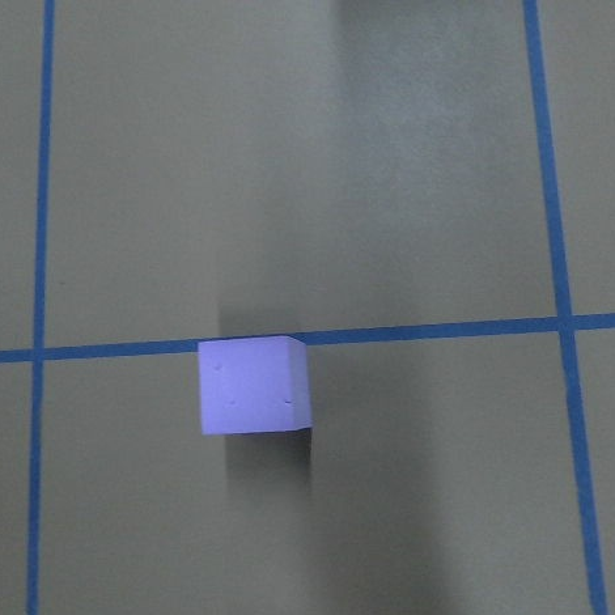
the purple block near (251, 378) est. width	75 mm
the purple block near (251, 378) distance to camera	390 mm
